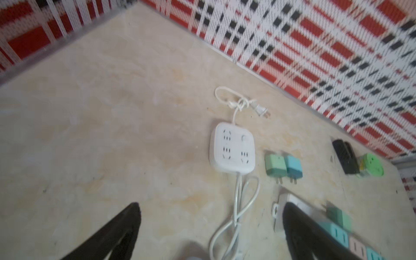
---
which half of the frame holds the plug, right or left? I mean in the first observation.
Right.
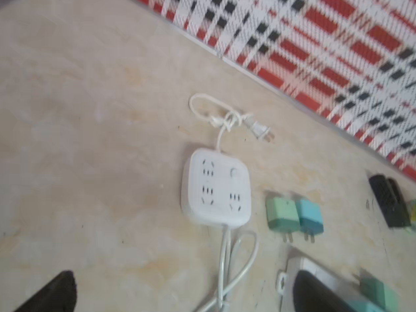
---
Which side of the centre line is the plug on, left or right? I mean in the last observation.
Right.
